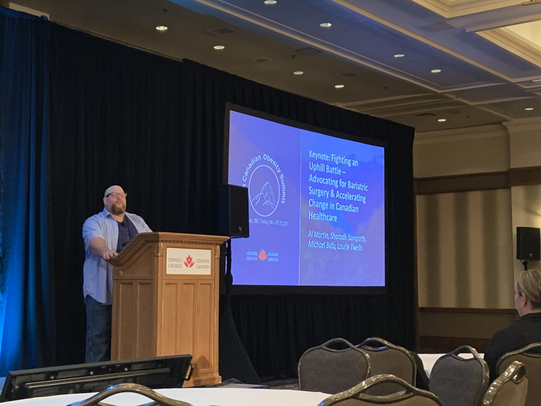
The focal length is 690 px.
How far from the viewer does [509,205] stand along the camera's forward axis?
33.2 feet

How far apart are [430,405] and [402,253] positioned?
26.7ft

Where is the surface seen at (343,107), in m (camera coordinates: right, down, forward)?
(0.97, -1.26, 9.18)

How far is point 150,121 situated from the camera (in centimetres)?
640

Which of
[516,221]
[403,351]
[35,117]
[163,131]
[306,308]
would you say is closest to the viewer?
[403,351]

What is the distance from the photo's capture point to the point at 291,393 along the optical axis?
232cm

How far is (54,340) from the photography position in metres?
5.33

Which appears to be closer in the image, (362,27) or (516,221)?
(362,27)

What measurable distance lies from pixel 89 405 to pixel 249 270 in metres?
5.78

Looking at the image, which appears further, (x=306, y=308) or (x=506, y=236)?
(x=506, y=236)

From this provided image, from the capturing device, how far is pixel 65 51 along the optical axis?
572cm

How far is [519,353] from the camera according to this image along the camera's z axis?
2.54 m

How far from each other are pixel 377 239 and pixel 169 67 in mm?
3722

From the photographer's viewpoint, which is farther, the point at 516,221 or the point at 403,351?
the point at 516,221

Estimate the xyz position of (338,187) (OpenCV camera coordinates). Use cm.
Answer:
(81, -18, 824)

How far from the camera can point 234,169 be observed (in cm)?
695

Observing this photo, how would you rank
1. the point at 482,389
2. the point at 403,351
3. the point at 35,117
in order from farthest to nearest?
the point at 35,117, the point at 403,351, the point at 482,389

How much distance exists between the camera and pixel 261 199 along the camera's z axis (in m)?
7.25

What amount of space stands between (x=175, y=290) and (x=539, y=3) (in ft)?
12.4

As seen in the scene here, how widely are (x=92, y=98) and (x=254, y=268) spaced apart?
2360 millimetres

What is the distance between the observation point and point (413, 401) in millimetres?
1456

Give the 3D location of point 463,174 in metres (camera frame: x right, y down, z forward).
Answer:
(2.96, -0.44, 10.53)

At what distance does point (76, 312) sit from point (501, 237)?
6714mm
